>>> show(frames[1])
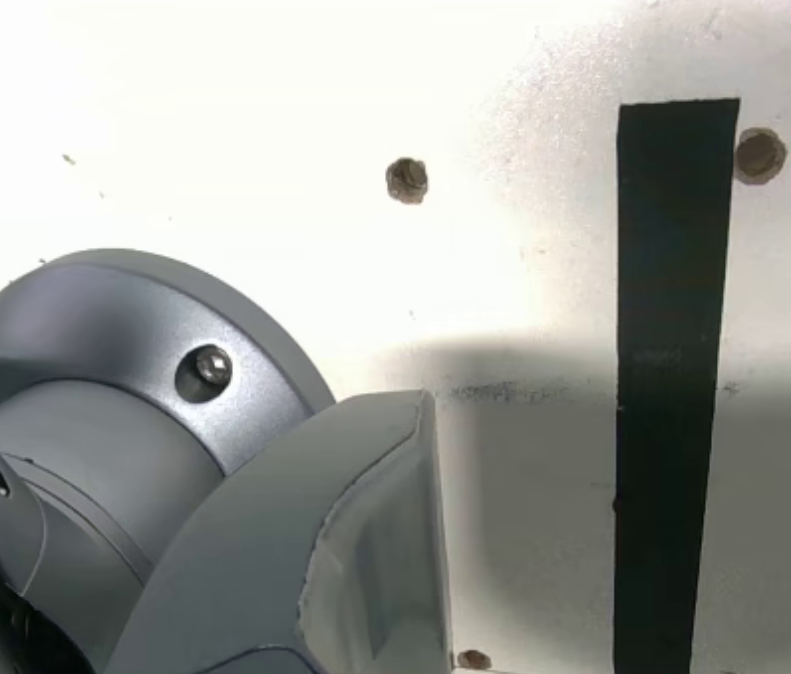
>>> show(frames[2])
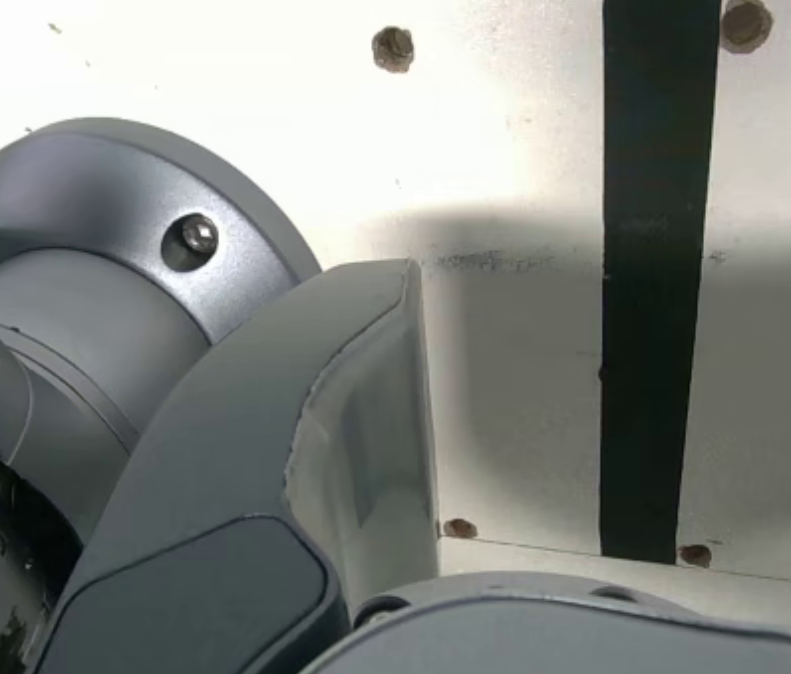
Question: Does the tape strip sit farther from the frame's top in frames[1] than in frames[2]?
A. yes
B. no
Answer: A

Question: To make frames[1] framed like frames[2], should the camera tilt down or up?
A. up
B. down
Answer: B

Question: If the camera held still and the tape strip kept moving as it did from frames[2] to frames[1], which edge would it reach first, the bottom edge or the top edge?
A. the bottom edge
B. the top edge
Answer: A

